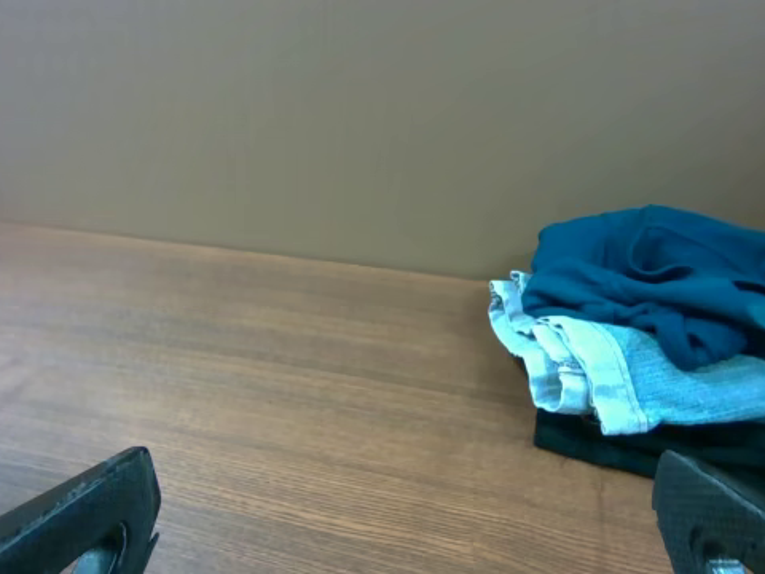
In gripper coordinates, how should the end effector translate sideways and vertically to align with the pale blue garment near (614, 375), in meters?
right 0.135 / down 0.135
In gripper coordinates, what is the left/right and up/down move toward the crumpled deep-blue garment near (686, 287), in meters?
right 0.194 / down 0.086
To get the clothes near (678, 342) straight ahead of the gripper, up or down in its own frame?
down
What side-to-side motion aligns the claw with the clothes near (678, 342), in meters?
right 0.180
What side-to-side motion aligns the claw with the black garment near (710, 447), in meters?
right 0.196
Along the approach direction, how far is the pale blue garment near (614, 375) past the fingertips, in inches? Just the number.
9.1
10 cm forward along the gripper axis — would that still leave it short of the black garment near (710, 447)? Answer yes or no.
Yes
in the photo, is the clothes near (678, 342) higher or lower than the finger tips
Higher
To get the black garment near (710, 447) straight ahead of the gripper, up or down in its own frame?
down
